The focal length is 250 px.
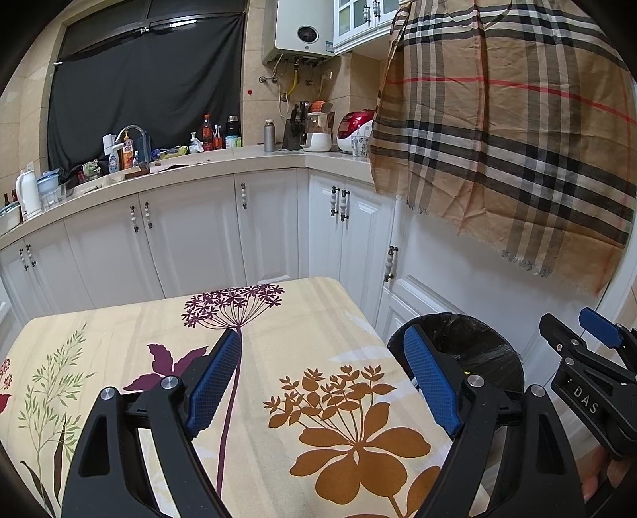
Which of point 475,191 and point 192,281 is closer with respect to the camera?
point 475,191

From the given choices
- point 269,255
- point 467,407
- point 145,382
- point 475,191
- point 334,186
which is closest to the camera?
point 467,407

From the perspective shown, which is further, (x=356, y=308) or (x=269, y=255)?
(x=269, y=255)

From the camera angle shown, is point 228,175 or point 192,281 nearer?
point 228,175

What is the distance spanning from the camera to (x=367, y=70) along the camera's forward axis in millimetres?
1105

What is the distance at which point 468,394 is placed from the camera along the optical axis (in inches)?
2.55

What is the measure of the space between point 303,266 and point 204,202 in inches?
25.04

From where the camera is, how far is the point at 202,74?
3.415 ft

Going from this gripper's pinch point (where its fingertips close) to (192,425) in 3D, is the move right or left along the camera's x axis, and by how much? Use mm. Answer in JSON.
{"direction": "left", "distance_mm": 41}

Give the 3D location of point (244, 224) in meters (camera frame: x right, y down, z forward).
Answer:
(-0.357, -0.194, 1.072)

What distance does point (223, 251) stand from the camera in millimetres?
1080

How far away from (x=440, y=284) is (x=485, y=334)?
0.627 ft

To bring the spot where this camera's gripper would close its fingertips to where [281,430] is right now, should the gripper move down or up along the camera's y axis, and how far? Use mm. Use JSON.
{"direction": "down", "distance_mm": 122}

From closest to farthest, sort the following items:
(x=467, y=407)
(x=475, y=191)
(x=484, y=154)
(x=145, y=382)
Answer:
1. (x=467, y=407)
2. (x=145, y=382)
3. (x=484, y=154)
4. (x=475, y=191)

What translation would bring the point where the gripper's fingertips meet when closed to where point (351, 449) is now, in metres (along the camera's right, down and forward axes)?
(0.027, 0.132, 0.047)

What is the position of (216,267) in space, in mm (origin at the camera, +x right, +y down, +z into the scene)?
(-507, 0, 1097)

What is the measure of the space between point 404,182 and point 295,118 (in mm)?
1033

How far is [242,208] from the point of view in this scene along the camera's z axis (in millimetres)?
1032

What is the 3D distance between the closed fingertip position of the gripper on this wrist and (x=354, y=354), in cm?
17.2

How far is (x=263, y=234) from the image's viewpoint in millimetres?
1142

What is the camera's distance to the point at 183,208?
0.897 meters

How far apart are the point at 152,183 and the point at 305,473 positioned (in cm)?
104.5

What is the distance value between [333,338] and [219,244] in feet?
3.011

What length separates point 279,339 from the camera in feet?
0.996

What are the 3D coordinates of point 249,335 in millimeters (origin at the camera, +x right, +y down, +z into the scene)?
(-96, 91, 308)

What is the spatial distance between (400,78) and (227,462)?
754 mm

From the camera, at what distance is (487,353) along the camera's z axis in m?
0.387
